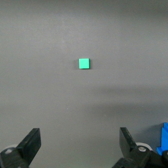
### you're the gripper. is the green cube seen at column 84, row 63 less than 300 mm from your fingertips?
No

